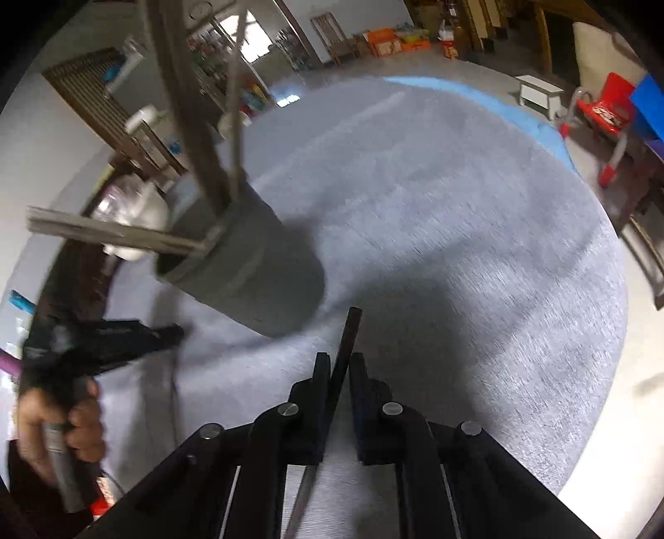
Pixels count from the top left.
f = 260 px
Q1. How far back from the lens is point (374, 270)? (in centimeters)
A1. 19.1 cm

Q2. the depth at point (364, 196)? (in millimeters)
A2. 233 mm

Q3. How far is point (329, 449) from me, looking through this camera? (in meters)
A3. 0.143 m

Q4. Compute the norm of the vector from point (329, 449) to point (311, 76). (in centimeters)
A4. 452.0 cm

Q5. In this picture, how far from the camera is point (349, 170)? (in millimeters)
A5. 264 mm

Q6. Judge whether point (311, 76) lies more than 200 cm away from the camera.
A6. yep

